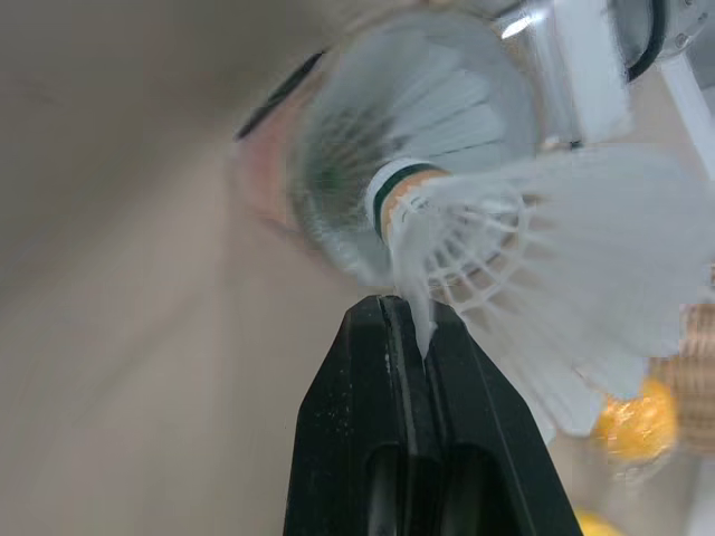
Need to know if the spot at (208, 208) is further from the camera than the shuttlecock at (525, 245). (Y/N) Y
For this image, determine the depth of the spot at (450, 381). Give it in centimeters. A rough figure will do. Somewhere near 6 centimeters.
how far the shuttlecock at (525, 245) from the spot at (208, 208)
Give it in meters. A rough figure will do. It comes to 0.14 meters.
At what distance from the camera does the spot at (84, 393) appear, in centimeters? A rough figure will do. Looks like 16 centimeters.
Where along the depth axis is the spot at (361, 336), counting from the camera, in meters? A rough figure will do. About 0.07 meters.
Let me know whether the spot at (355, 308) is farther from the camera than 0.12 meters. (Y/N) N
